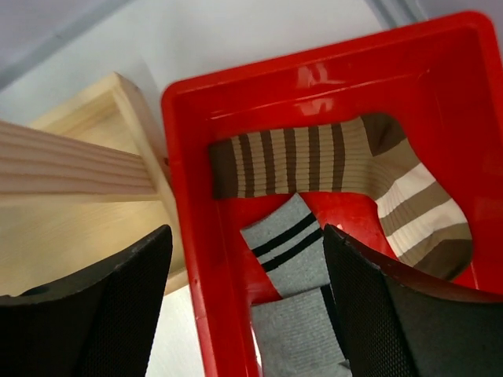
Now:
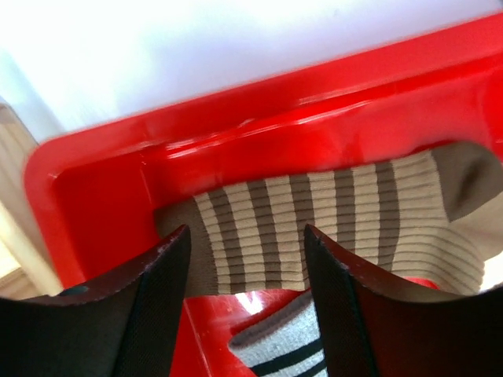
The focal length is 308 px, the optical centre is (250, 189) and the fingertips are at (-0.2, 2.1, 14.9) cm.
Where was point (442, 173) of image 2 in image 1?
[367, 127]
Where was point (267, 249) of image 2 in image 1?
[268, 169]
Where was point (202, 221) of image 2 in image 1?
[233, 150]
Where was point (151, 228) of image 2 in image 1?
[205, 154]
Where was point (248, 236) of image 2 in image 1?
[258, 162]
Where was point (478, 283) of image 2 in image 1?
[392, 191]
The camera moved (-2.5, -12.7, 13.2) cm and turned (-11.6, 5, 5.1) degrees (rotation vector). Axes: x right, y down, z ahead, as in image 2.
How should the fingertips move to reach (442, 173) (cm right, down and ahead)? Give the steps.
Match in image 1: (367, 127)
Lens distortion: small
Corrected for the turn = (367, 127) rotated by (11.6, -5, -5.1) degrees = (335, 52)
Parallax in y = 52 − 173 = -121 px
Pixels from centre = 52 − 189 = -137 px
Depth = (focal length × move down − pixels from centre × move ahead) ÷ parallax = (308 × (-12.7) − (-137) × 13.2) ÷ (-121) = (-3911.6 − (-1808.4)) ÷ (-121) = -2103.2 ÷ (-121) = 17.4 cm
Right of the camera ≈ 11.0 cm
Down from the camera ≈ -0.9 cm
From the fingertips = (right, down, depth) − fingertips = (11.0, -0.9, 17.4) − (-0.2, 2.1, 14.9) = (11.2, -3.0, 2.5) cm
Between the fingers? no
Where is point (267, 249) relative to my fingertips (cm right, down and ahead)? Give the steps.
Match in image 1: (268, 169)
Lens distortion: small
Corrected for the turn = (268, 169) rotated by (11.6, -5, -5.1) degrees = (236, 104)
Parallax in y = 104 − 249 = -145 px
Pixels from centre = 104 − 189 = -85 px
Depth = (focal length × move down − pixels from centre × move ahead) ÷ parallax = (308 × (-12.7) − (-85) × 13.2) ÷ (-145) = (-3911.6 − (-1122)) ÷ (-145) = -2789.6 ÷ (-145) = 19.2 cm
Right of the camera = (x − centre x) × depth ÷ focal length = (267 − 250) × 19.2 ÷ 308 = 1.1 cm
Down from the camera = (y − centre y) × depth ÷ focal length = (249 − 189) × 19.2 ÷ 308 = 3.7 cm
From the fingertips = (right, down, depth) − fingertips = (1.1, 3.7, 19.2) − (-0.2, 2.1, 14.9) = (1.3, 1.6, 4.3) cm
Between the fingers? no
